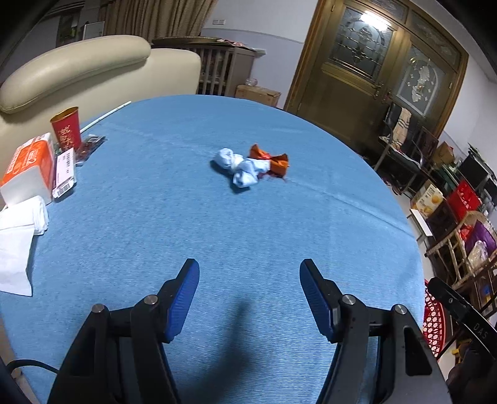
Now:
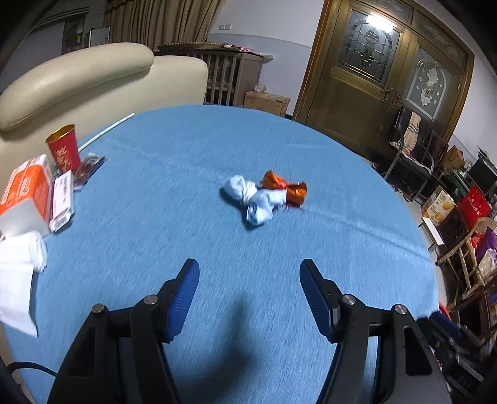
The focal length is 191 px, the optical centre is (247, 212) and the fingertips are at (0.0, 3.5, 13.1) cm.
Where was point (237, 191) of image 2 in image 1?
[225, 160]
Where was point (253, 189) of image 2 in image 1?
[240, 159]
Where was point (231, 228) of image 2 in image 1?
[220, 191]
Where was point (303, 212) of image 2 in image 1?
[286, 182]
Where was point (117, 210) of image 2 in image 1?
[116, 179]
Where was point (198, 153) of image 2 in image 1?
[190, 134]
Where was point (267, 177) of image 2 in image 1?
[253, 151]
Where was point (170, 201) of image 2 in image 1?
[165, 171]
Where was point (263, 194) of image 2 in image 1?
[248, 161]
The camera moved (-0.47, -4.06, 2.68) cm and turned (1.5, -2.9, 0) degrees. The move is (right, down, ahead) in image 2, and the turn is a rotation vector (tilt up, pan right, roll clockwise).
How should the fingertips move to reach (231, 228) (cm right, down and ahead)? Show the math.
Match in image 1: (220, 191)
Lens distortion: small
Corrected for the turn = (220, 191) rotated by (-1.5, 2.9, 0) degrees = (230, 196)
Disparity in y = 196 - 228 = -32 px
Pixels from centre = 196 - 212 = -16 px
Depth = (focal length * move down - pixels from centre * move ahead) / disparity = (191 * (-4.06) - (-16) * 2.68) / (-32) = (-775.46 - (-42.88)) / (-32) = -732.58 / (-32) = 22.9 cm
Right of the camera = (x - centre x) * depth / focal length = (231 - 247) * 22.9 / 191 = -1.9 cm
Down from the camera = (y - centre y) * depth / focal length = (228 - 212) * 22.9 / 191 = 1.9 cm
From the fingertips = (right, down, depth) - fingertips = (-1.9, 1.9, 22.9) - (0.0, 3.5, 13.1) = (-1.9, -1.6, 9.8) cm
If I closed now, would that point be between the fingertips? no
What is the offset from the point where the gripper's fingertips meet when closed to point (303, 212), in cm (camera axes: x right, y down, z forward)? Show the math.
Match in image 1: (286, 182)
Lens distortion: small
Corrected for the turn = (286, 182) rotated by (-1.5, 2.9, 0) degrees = (296, 187)
Disparity in y = 187 - 212 = -25 px
Pixels from centre = 187 - 212 = -25 px
Depth = (focal length * move down - pixels from centre * move ahead) / disparity = (191 * (-4.06) - (-25) * 2.68) / (-25) = (-775.46 - (-67)) / (-25) = -708.46 / (-25) = 28.3 cm
Right of the camera ≈ 8.6 cm
Down from the camera ≈ 0.0 cm
From the fingertips = (right, down, depth) - fingertips = (8.6, 0.0, 28.3) - (0.0, 3.5, 13.1) = (8.6, -3.5, 15.2) cm
If I closed now, would that point be between the fingertips? no
